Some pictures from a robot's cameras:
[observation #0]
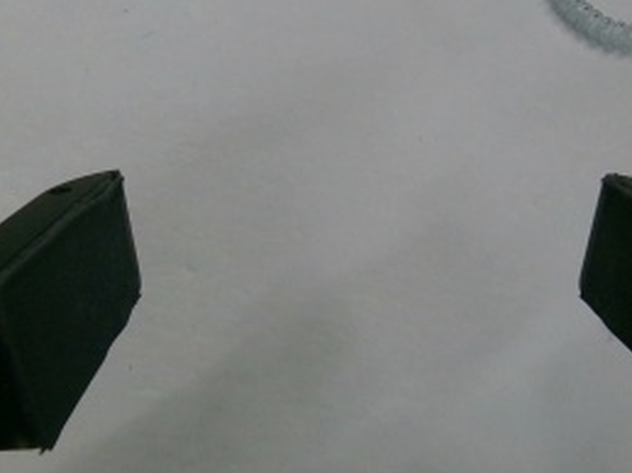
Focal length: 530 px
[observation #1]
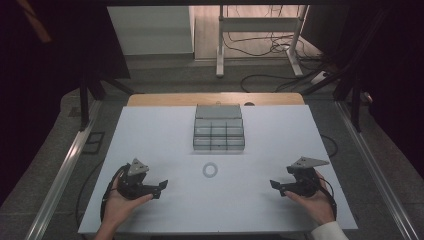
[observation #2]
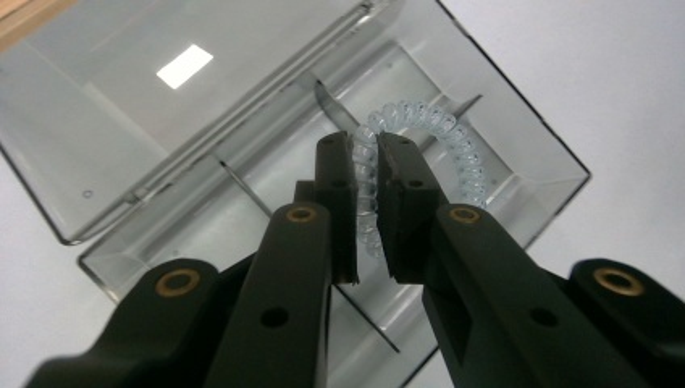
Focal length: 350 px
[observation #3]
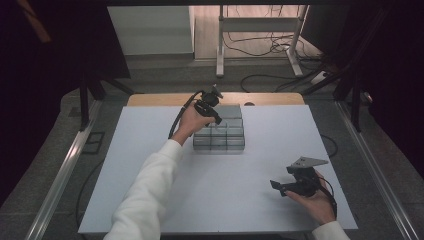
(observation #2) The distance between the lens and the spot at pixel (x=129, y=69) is 0.18 metres.
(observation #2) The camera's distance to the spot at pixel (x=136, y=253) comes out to 0.17 metres.
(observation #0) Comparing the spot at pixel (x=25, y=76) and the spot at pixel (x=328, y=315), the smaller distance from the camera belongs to the spot at pixel (x=328, y=315).
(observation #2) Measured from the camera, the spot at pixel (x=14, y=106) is 0.17 metres away.
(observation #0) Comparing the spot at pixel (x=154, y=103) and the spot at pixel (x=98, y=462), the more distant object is the spot at pixel (x=154, y=103).
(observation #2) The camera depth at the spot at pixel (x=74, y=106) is 0.17 metres.
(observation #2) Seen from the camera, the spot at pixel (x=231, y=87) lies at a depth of 0.19 metres.
